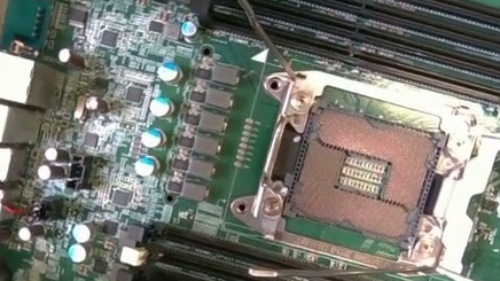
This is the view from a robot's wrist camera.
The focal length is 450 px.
Query: What's the CPU socket @ <369, 163>'s width? Report lengths in cm. Just the number.
Result: 8.6
Query: So how far away from us is the CPU socket @ <369, 163> in this picture? Report lengths in cm. Just the number.
Result: 19.8
